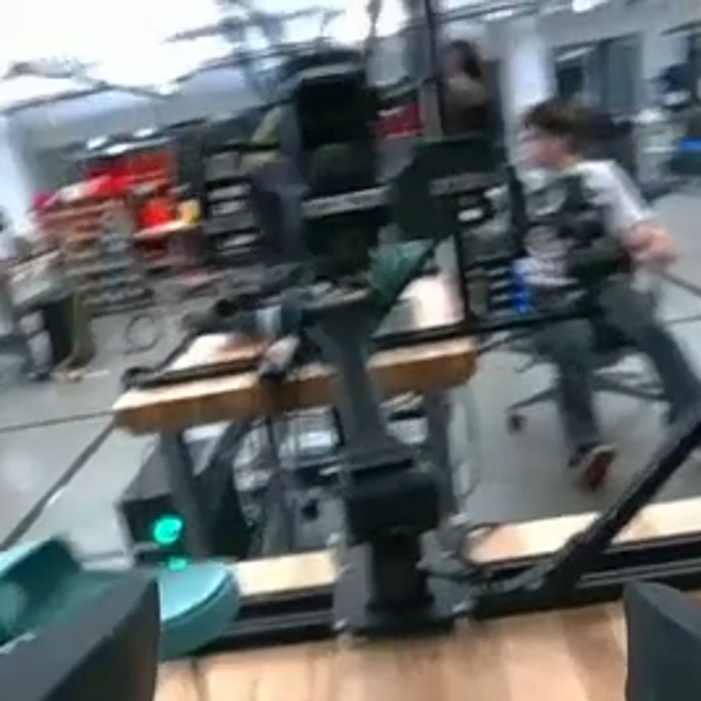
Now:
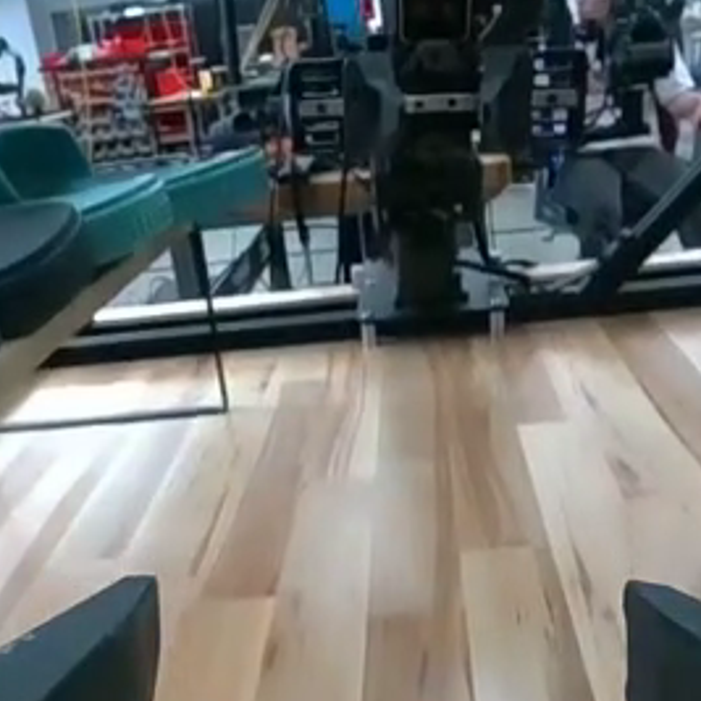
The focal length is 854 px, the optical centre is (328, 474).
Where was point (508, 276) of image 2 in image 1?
[471, 570]
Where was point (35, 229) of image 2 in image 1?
out of view
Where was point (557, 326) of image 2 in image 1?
[520, 622]
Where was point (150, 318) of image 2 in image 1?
hidden
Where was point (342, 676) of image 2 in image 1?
out of view
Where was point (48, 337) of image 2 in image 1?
out of view
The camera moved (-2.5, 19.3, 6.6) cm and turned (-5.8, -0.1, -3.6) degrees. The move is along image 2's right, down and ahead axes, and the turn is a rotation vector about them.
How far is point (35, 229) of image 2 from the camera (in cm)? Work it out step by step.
In image 1: out of view, so can't triangulate
Estimated depth ~ 33.5 cm
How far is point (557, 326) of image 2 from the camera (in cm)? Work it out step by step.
In image 1: (520, 622)
Lens distortion: small
Without the rotation = (520, 622) rotated by (5.8, 0.1, 3.6) degrees = (512, 546)
Disparity in y = 546 - 326 = 220 px
Pixels from centre = 546 - 474 = 72 px
Depth = (focal length * move down - pixels from centre * move ahead) / disparity = (854 * 19.3 - 72 * 6.6) / 220 = (16482.2 - 475.2) / 220 = 16007 / 220 = 72.8 cm
